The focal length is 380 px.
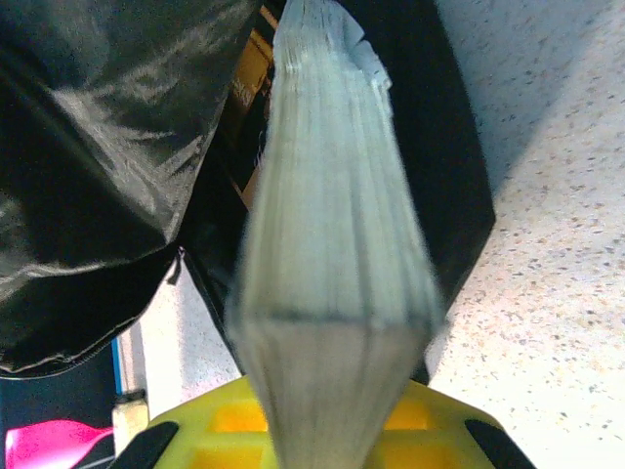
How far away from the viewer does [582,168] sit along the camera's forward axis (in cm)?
19.5

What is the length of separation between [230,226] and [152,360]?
14.31 inches

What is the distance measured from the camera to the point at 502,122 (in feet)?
0.73

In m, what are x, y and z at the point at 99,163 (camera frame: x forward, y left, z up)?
(0.186, 0.105, 0.037)

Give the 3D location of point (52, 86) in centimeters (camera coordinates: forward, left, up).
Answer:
(15.4, 10.7, 6.2)

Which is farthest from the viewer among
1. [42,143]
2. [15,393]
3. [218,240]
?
[15,393]

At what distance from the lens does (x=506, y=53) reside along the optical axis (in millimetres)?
222

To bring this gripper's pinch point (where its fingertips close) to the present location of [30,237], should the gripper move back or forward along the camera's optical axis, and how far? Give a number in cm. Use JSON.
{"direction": "forward", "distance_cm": 7.9}

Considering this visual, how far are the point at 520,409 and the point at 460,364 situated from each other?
0.130 ft

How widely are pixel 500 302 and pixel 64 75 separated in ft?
0.80

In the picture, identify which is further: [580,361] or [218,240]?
[218,240]

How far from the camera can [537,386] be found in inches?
8.22

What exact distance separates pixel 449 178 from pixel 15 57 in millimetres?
204

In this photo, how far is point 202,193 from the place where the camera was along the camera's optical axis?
14.19 inches

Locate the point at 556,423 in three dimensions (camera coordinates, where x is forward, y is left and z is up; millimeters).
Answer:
(202, -129, -99)

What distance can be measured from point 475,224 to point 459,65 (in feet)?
0.35

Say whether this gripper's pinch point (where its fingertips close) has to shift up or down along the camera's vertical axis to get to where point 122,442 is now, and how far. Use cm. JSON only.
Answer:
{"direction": "down", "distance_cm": 27.2}

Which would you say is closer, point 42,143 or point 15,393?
point 42,143

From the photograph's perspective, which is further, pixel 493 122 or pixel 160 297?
pixel 160 297

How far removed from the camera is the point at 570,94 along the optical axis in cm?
19.9

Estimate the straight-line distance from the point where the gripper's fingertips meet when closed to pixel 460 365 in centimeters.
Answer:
17.9

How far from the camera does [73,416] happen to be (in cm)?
60.0

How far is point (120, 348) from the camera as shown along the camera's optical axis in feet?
2.30

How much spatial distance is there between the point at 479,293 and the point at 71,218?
22.9 cm

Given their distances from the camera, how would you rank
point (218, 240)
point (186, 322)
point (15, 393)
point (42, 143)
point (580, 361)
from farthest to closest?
1. point (15, 393)
2. point (186, 322)
3. point (218, 240)
4. point (580, 361)
5. point (42, 143)

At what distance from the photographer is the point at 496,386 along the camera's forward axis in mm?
224

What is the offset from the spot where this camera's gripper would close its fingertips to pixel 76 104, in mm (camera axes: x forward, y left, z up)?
(67, 102, 92)
